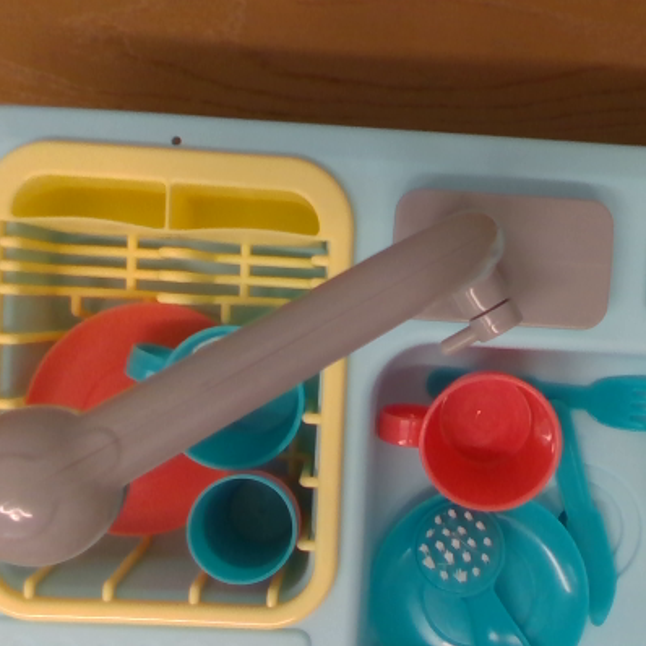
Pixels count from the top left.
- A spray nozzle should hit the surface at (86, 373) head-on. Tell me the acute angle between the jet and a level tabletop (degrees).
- 79 deg
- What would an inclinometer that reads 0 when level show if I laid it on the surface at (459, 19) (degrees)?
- 0 deg
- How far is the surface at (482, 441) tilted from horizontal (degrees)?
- 8 deg
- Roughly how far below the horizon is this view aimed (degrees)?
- 84 deg
